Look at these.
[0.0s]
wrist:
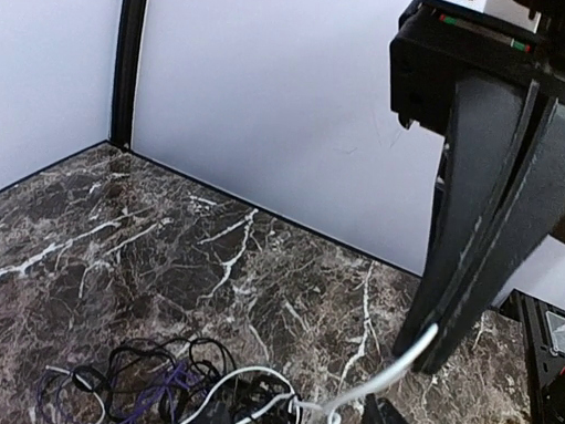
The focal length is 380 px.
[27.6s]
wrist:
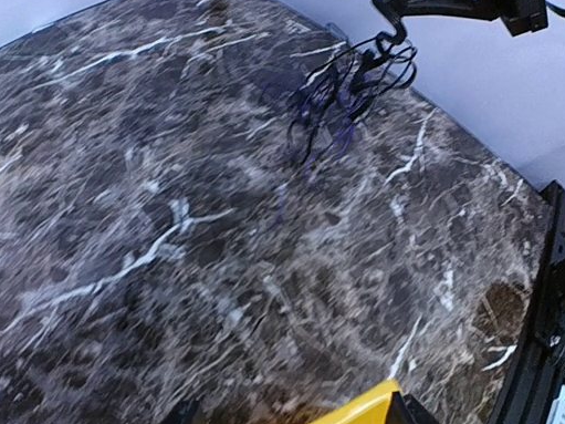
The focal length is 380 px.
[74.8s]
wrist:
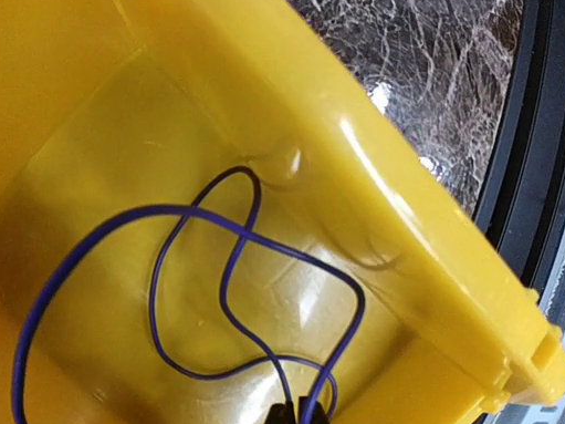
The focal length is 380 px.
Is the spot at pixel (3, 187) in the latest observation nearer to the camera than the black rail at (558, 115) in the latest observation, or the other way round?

the spot at pixel (3, 187) in the latest observation

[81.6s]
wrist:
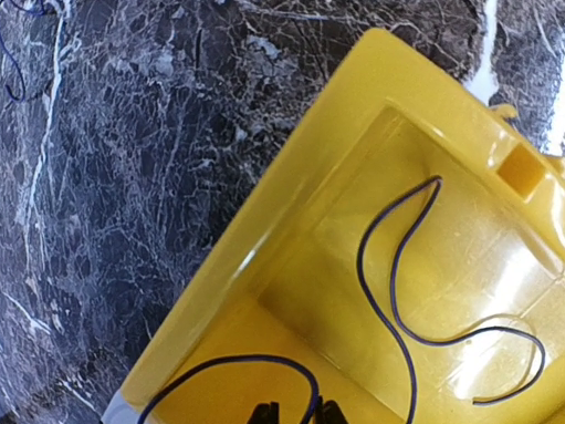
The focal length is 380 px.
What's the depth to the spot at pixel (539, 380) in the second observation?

around 0.312 m

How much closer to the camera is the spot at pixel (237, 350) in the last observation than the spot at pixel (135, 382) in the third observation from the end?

0.107 m

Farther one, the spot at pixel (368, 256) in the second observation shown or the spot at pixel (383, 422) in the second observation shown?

the spot at pixel (368, 256) in the second observation shown

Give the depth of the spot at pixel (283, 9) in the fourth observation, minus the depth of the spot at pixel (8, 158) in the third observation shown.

0.044 m

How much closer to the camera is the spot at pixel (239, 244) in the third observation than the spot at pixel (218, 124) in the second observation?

0.267 m

